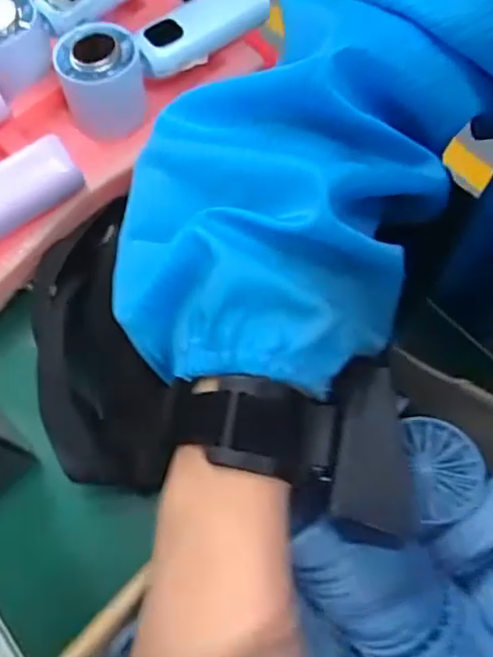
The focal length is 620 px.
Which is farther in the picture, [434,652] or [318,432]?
[434,652]

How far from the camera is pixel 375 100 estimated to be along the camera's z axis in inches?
10.32

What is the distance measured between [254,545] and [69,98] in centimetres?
31.0

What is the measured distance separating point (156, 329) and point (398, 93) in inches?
5.80

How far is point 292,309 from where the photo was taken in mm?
249

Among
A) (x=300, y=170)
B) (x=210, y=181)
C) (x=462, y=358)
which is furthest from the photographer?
(x=462, y=358)

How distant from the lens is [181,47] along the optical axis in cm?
39.1

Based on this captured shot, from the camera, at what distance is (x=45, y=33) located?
416mm

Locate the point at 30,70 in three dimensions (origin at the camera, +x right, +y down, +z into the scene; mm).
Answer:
(-160, -191, 430)

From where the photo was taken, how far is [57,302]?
35.1cm

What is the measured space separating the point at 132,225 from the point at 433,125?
0.148 metres

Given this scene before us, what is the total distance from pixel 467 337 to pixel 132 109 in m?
0.267

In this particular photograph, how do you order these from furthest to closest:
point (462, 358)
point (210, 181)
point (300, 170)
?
point (462, 358)
point (210, 181)
point (300, 170)

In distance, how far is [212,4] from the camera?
15.77 inches

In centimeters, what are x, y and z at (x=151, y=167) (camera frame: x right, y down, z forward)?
(-4.7, -7.9, 29.4)

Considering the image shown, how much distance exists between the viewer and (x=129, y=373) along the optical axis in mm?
351

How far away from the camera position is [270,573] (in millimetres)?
235

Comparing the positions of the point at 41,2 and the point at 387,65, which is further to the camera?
the point at 41,2

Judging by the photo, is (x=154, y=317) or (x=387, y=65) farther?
(x=154, y=317)

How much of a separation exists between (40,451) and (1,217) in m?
0.140

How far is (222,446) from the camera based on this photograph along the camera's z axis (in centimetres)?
24.2

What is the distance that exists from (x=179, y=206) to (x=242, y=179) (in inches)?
1.47

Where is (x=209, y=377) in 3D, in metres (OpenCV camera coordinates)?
(-0.016, 0.020, 0.260)
